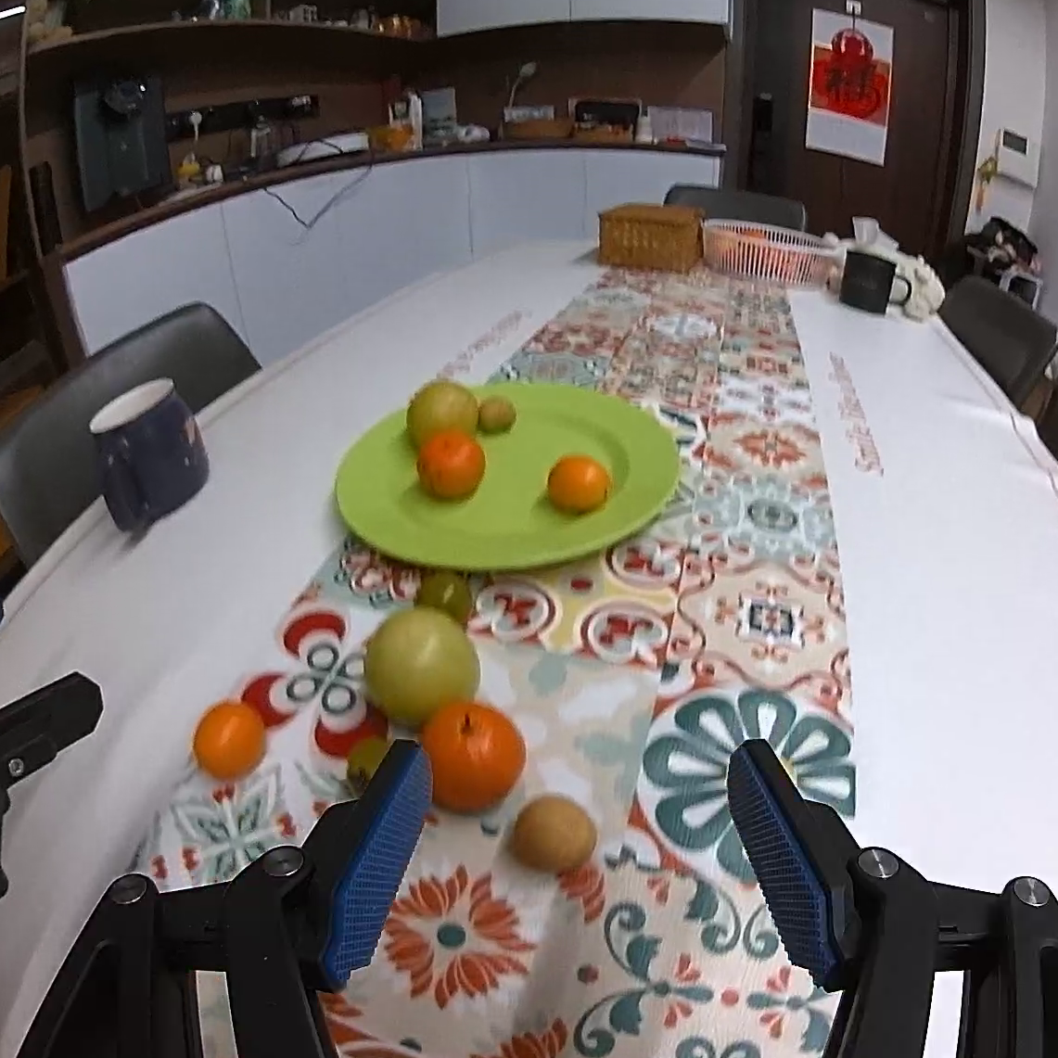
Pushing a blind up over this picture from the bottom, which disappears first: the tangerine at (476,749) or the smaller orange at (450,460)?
The tangerine.
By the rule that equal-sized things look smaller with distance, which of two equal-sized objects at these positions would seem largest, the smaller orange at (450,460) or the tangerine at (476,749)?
The tangerine.
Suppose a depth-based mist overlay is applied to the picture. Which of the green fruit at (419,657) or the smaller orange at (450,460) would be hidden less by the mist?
The green fruit.
